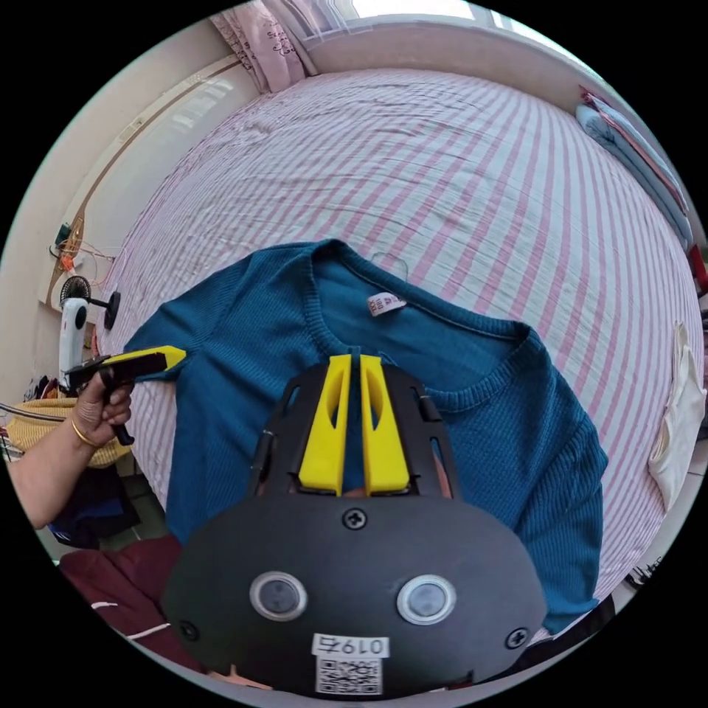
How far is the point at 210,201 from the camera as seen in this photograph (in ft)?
1.08

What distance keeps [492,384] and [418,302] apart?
0.10 m

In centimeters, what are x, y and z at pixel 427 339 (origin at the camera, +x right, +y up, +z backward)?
(6.1, 1.7, -17.0)

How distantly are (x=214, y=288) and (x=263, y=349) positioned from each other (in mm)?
143

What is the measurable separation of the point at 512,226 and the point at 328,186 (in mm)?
246

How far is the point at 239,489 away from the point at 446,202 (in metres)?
0.41

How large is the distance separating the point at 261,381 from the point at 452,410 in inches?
7.26

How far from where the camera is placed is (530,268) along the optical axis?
6.01 inches

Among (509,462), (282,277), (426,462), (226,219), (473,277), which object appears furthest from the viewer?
(226,219)

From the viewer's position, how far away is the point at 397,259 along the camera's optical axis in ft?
0.62

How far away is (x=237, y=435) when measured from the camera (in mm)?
199

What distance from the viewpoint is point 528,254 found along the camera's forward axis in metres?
0.15

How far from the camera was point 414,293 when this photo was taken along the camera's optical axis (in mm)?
174

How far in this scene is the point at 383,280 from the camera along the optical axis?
7.26 inches

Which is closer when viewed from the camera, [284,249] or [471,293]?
[471,293]

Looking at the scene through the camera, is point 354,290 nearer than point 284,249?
Yes

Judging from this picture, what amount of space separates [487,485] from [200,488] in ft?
1.13

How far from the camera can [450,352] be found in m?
0.16

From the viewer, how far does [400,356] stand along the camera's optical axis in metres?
0.17

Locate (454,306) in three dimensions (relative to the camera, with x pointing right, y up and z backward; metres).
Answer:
(0.085, 0.046, -0.165)

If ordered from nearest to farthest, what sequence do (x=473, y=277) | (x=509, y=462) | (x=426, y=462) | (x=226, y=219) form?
(x=426, y=462) → (x=509, y=462) → (x=473, y=277) → (x=226, y=219)

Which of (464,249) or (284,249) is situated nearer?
(464,249)

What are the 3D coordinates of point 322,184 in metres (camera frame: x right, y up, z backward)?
(-0.050, 0.258, -0.238)
